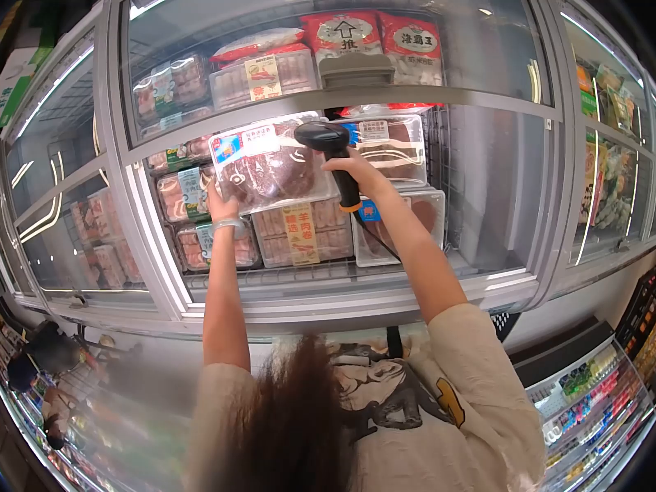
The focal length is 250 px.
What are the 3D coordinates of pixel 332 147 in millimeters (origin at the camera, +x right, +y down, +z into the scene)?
(7, -153, 370)

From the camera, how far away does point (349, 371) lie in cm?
32.4

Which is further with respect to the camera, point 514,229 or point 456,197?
point 456,197

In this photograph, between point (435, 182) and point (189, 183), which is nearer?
point (189, 183)

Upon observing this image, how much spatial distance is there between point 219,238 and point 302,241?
0.272m

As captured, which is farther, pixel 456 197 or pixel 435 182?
pixel 435 182

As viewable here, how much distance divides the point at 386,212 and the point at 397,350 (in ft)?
0.759

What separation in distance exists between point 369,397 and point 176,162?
0.627 metres

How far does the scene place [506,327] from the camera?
36.13 inches

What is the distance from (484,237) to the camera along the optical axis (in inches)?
20.25

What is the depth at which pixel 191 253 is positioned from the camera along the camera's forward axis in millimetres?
658

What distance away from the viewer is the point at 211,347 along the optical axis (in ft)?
1.000

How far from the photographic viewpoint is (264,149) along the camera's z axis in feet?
1.536

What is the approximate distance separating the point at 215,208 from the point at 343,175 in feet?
0.767

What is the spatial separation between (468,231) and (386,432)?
0.533m

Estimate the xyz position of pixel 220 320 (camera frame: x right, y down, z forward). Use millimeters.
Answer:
(-152, 106, 325)

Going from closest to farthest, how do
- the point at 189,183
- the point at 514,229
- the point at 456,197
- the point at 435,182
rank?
the point at 514,229, the point at 189,183, the point at 456,197, the point at 435,182

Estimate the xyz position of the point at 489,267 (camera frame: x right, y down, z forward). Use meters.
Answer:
(0.387, 0.050, 0.511)

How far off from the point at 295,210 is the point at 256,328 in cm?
29.4

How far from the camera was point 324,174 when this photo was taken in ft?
1.579

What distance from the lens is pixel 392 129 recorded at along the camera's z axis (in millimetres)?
529

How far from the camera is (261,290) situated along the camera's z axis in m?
0.613

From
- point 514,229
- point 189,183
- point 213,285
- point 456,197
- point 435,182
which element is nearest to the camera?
point 213,285
